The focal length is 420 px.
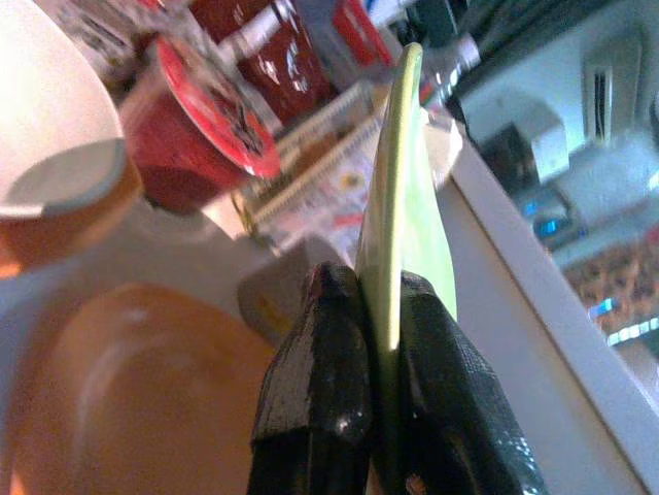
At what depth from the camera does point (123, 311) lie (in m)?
0.23

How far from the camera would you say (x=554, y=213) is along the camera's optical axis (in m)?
0.53

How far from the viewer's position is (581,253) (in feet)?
1.74

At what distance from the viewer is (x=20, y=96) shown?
0.21m

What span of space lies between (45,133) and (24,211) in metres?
0.09

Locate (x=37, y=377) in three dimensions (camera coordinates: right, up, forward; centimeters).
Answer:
(-13.5, -6.0, 18.9)

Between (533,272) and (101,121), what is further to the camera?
(533,272)

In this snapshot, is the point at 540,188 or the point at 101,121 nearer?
the point at 101,121

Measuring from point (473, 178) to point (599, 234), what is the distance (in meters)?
0.20

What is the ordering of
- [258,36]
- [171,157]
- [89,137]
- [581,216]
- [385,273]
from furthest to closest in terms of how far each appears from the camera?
[581,216] → [258,36] → [171,157] → [89,137] → [385,273]

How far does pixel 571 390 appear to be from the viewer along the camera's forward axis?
14.90 inches

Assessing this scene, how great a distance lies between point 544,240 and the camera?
1.751ft

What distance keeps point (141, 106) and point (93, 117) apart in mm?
86

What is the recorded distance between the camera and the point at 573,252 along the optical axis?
53.3 cm

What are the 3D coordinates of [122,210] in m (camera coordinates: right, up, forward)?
(-0.110, 0.019, 0.215)

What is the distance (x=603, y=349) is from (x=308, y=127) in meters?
0.34

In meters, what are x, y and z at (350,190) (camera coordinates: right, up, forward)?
(0.018, 0.058, 0.423)

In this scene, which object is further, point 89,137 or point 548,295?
point 548,295

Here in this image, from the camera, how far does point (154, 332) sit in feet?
0.82

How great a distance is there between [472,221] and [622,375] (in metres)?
0.21

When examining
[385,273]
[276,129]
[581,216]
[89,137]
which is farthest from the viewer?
[581,216]

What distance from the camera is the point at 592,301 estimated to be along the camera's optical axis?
508 millimetres

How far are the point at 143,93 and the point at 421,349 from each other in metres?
0.32
